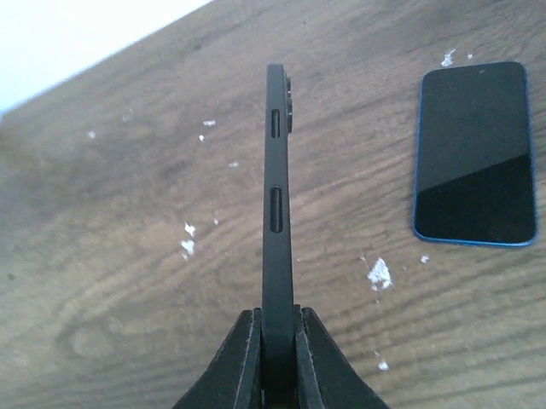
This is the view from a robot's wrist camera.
<question>what depth is pixel (212, 331) at
I need it in m. Use a full sentence.</question>
<answer>From the lens, pixel (212, 331) is about 0.25 metres away.</answer>
<question>How much distance separates the camera from pixel (8, 174)? I need it in m. Use a full sentence.</question>
<answer>In this image, the depth of pixel (8, 174) is roughly 0.47 metres.</answer>
<question>For this image, is the camera closer to pixel (158, 219) or not, when compared with pixel (280, 17)?</question>
<answer>yes</answer>
<question>Say whether pixel (171, 264) is located less than 0.6 metres from the camera that shot this.</question>
<answer>yes</answer>
<question>Does pixel (275, 330) or pixel (310, 113) sit farther from the camera? Use a full sentence.</question>
<answer>Of pixel (275, 330) and pixel (310, 113), the camera is farther from pixel (310, 113).</answer>
